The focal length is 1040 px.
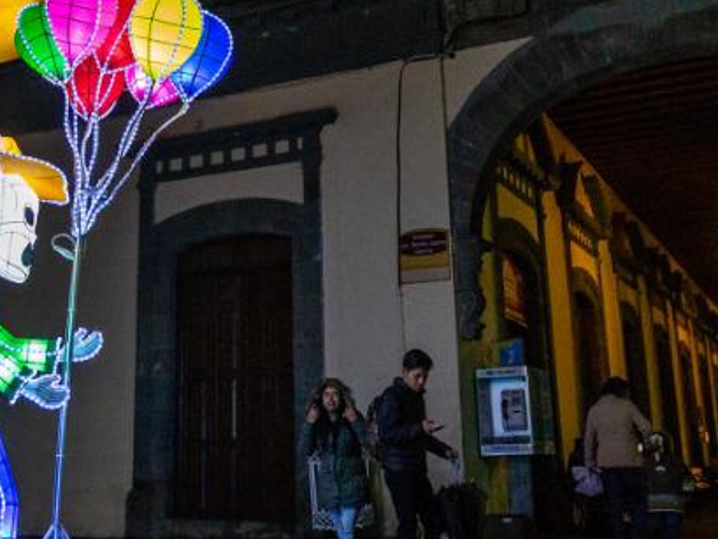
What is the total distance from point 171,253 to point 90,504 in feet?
8.42

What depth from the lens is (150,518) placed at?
9.96 meters

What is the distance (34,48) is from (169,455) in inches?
202

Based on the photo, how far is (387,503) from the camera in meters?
9.30

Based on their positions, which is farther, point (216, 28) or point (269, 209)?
point (269, 209)

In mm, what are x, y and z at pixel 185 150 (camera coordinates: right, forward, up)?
(-1812, 10541, 1239)

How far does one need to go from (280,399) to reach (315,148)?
239 cm

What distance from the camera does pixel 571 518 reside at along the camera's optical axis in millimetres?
10312

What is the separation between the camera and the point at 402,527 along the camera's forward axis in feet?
20.4

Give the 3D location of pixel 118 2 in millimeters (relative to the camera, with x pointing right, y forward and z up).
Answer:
(-1461, 6040, 1613)

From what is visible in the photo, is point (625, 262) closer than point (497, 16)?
No

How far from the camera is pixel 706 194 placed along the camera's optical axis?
16341 millimetres

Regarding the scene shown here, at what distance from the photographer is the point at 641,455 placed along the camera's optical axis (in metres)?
8.17

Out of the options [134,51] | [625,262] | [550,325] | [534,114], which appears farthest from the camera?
[625,262]

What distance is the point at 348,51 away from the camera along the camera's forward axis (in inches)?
389

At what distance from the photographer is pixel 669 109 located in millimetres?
12445

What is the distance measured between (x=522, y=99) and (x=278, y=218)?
8.38ft

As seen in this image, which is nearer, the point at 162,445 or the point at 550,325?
the point at 162,445

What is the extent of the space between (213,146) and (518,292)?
3.64m

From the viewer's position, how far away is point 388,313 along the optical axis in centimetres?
933

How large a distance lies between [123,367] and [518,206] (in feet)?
14.7

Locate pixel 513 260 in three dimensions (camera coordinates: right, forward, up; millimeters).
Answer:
(1614, 11255, 121)

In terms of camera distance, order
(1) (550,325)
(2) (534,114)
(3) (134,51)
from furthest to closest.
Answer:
(1) (550,325)
(2) (534,114)
(3) (134,51)
